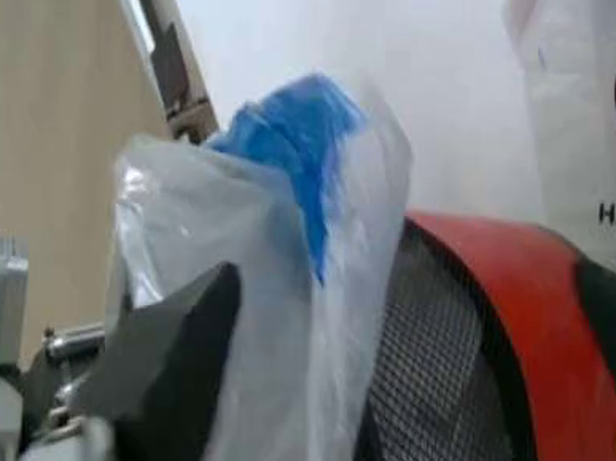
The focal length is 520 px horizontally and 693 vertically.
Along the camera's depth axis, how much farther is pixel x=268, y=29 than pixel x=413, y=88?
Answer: 19.6 cm
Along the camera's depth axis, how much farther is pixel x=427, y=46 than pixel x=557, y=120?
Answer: 10.3 cm
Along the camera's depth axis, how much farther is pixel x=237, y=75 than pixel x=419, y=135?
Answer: 29.5 cm
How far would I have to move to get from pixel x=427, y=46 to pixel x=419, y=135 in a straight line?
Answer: 7.6 cm
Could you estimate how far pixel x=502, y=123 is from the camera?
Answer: 47.3 cm
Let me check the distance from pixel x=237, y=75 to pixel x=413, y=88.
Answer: 38.8 cm
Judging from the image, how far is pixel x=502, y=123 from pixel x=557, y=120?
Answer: 6.1 cm
